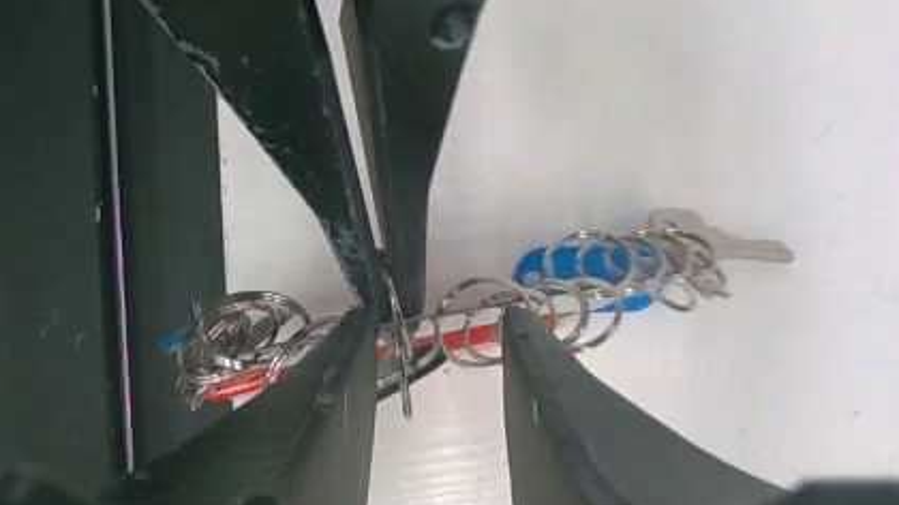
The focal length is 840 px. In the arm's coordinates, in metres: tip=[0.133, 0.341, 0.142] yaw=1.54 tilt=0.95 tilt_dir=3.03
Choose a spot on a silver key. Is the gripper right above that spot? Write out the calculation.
Silver key: pixel (730, 249)
Spot straight below the gripper: (426, 325)
Offset right in the image ≈ 0.114 m
Offset up in the image ≈ 0.021 m
Image right, in the arm's axes = (cos(yaw), sin(yaw)) = (cos(1.54), sin(1.54)) = (0.031, 1.000)
Image up, in the arm's axes = (-sin(yaw), cos(yaw)) = (-1.000, 0.031)
Move = offset right × image right + offset up × image up = 0.114 × (0.031, 1.000) + 0.021 × (-1.000, 0.031) = (-0.017, 0.115) m
Target = tip + move = (0.133, 0.341) + (-0.017, 0.115) = (0.116, 0.456) m
Distance to move = √((-0.017)² + 0.115²) = 0.116 m
Lined up (within 0.02 m)? 0.116 ≥ 0.02, so no
